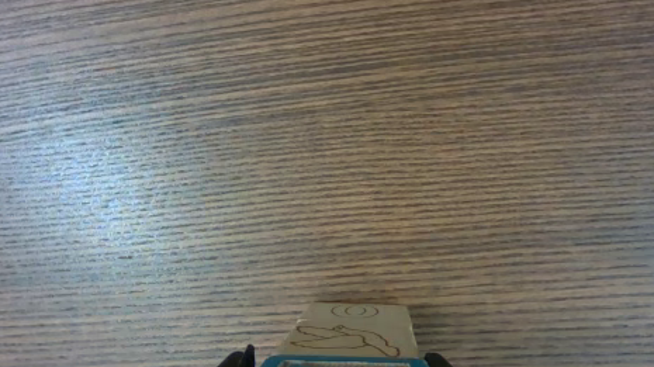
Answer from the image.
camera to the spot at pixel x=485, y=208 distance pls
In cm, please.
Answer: 15 cm
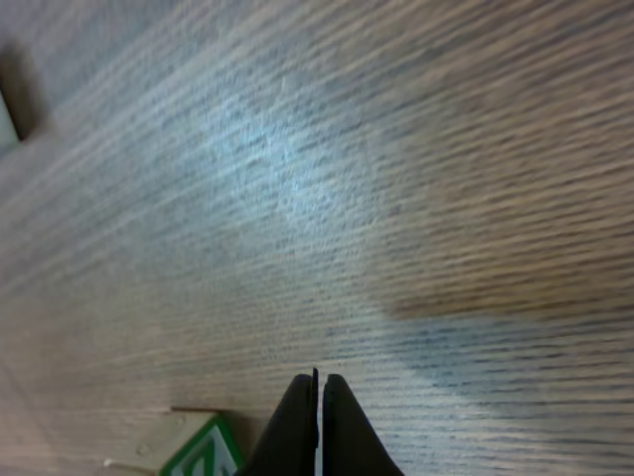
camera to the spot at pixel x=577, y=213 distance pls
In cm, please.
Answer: 8 cm
